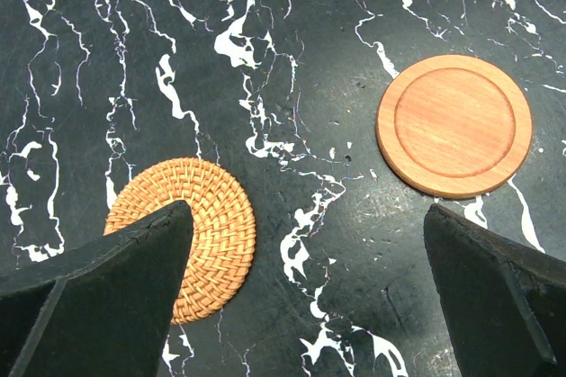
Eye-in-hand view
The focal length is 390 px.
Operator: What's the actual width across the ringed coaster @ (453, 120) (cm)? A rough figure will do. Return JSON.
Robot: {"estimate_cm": 9}
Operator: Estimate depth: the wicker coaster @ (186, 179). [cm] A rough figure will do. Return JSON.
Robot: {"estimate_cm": 24}
